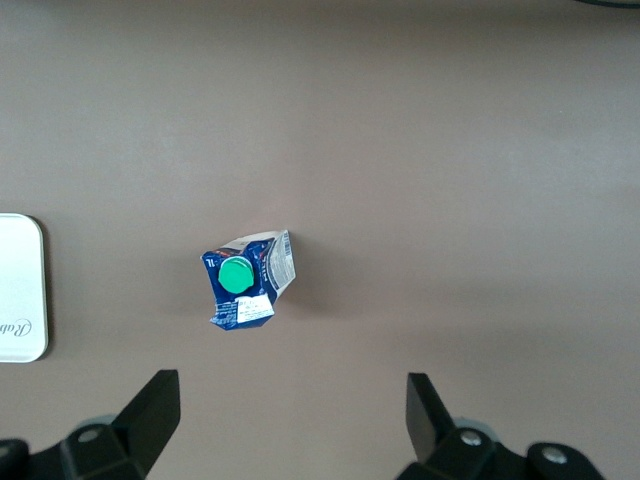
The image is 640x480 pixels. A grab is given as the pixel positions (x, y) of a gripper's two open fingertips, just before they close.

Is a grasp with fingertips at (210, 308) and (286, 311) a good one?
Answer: Yes

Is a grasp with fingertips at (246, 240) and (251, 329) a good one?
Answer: Yes

